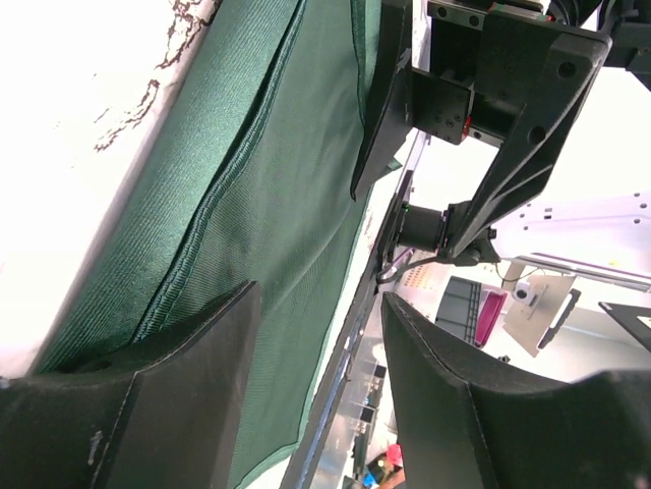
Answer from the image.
<question>In this image, which is closer: the point at <539, 324> or the point at <179, 262>?</question>
<answer>The point at <179, 262>.</answer>
<question>What's the depth to the point at <518, 152>?</question>
<answer>211 millimeters.</answer>
<question>I want to know how far the point at <421, 103> is from the camera.</question>
<answer>279 millimeters.</answer>
<question>How far from the point at <287, 24> is the point at <421, 103>?</question>
<answer>175 millimeters.</answer>
<question>Find the depth of the point at <174, 21>.</question>
<answer>86 millimeters.</answer>
